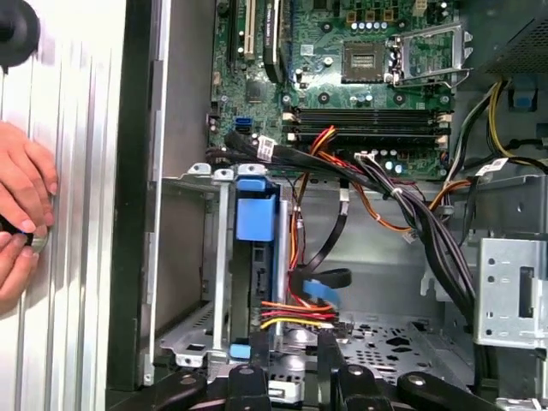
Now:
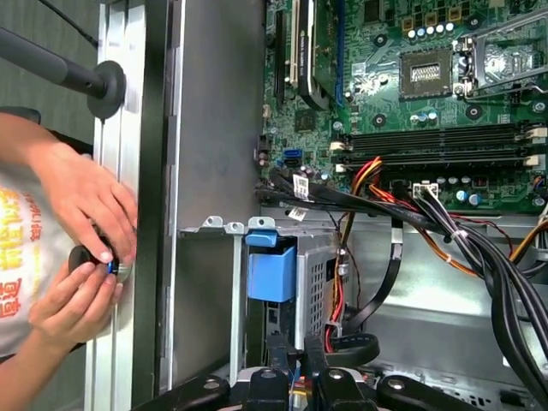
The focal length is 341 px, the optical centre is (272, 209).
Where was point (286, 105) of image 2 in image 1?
[237, 75]
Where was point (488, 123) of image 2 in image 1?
[409, 108]
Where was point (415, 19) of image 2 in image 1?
[356, 14]
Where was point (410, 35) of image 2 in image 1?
[353, 27]
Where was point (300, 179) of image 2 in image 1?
[266, 140]
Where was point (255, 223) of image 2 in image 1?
[245, 170]
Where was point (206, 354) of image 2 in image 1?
[168, 310]
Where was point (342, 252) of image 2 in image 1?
[299, 209]
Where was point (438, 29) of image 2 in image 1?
[375, 26]
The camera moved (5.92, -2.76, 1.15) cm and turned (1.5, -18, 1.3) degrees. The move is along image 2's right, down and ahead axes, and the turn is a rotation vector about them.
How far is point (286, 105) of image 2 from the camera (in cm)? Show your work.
Match in image 1: (237, 75)
Lens distortion: small
With the camera's turn undone = (237, 75) rotated by (-1.5, 18, -1.3) degrees = (342, 83)
Disparity in x = 342 - 286 = 56 px
Pixels from centre = 342 - 272 = 70 px
Depth = (focal length × move right - pixels from centre × move ahead) / disparity = (341 × 5.92 - 70 × 1.15) / 56 = (2018.72 - 80.5) / 56 = 1938.22 / 56 = 34.6 cm
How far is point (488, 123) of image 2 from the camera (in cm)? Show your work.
Match in image 1: (409, 108)
Lens distortion: small
With the camera's turn undone = (409, 108) rotated by (-1.5, 18, -1.3) degrees = (552, 93)
Disparity in x = 552 - 488 = 64 px
Pixels from centre = 552 - 272 = 280 px
Depth = (focal length × move right - pixels from centre × move ahead) / disparity = (341 × 5.92 - 280 × 1.15) / 64 = (2018.72 - 322) / 64 = 1696.72 / 64 = 26.5 cm
